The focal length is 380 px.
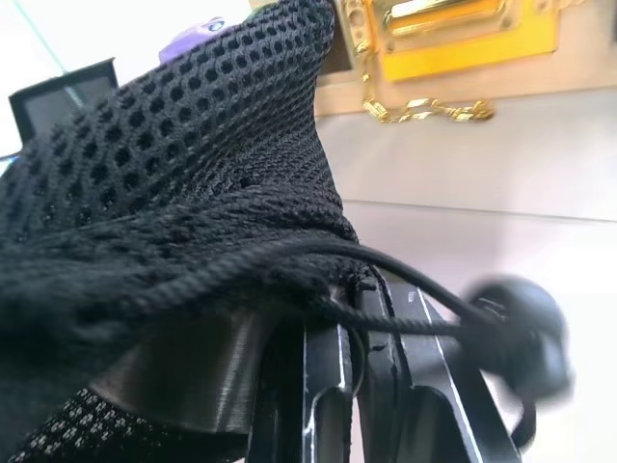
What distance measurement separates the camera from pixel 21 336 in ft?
0.152

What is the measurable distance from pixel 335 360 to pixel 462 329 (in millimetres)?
24

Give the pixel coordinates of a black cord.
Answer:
[423, 280]

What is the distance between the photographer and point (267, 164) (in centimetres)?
8.5

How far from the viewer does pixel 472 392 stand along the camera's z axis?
0.058 m

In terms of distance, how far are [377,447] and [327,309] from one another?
24mm

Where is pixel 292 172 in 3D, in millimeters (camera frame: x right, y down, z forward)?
(-3, -15, 91)

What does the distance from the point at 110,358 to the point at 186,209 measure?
0.083 feet

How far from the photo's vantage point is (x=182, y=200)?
6.7cm

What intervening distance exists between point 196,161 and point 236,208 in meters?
0.011

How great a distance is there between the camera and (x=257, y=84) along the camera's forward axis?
0.079 m

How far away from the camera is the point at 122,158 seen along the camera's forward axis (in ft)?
0.202

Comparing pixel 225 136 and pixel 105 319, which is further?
pixel 225 136

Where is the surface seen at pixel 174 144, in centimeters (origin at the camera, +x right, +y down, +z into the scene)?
(-2.3, -1.6, 6.6)

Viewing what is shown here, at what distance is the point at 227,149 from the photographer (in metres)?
0.076

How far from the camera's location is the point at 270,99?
0.085 m
